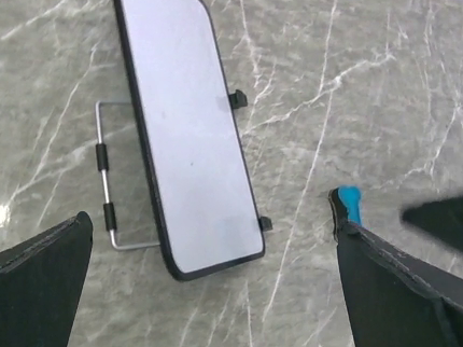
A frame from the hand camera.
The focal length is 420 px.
> hmm, the whiteboard at [205, 208]... left of my hand or right? Reply in plain English.
Left!
> Robot self-check: advance 20 centimetres in gripper direction; still short of the whiteboard at [205, 208]?
No
